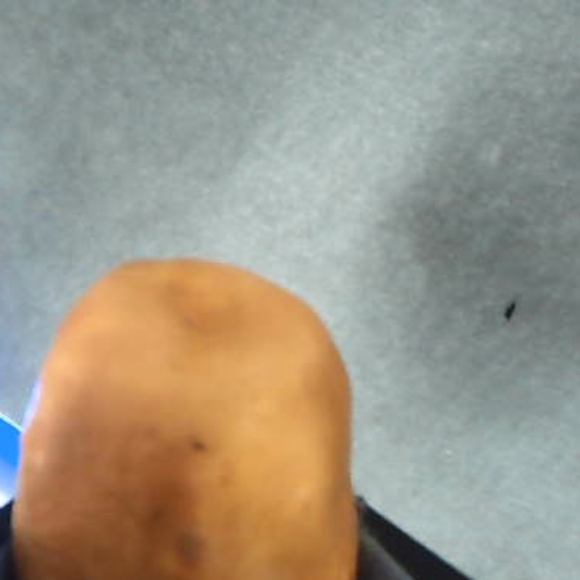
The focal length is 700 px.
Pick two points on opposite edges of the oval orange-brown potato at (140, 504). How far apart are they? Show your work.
Real size ≈ 4.9 cm
Endpoints: (16, 504), (354, 504)
Apparent size = 354 - 16 = 338 px
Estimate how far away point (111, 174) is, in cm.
24.8
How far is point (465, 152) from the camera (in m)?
0.221
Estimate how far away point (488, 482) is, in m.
0.237
